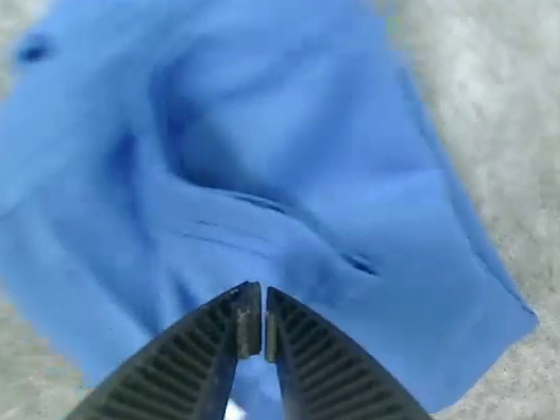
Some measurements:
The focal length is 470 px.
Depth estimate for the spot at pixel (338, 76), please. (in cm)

approximately 13.9 cm

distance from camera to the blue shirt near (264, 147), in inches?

approximately 5.7 in

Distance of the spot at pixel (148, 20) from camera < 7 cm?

no

